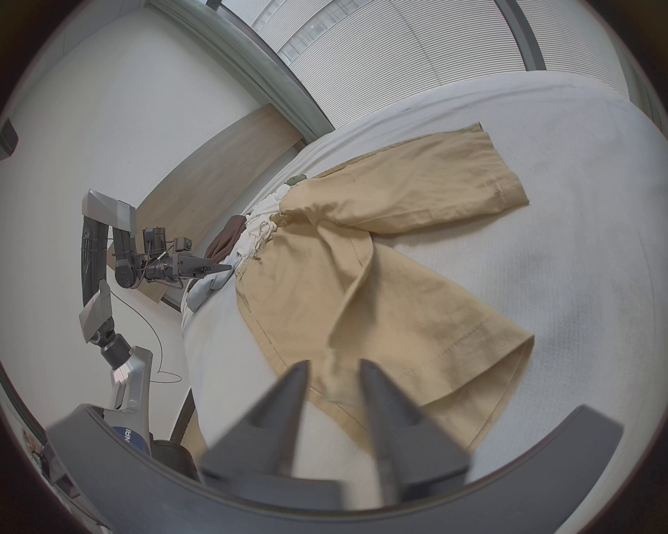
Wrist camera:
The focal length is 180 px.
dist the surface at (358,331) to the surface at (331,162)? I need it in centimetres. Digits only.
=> 53.3
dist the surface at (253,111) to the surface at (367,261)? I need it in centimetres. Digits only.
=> 150.1
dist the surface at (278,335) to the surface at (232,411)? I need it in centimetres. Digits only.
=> 11.6
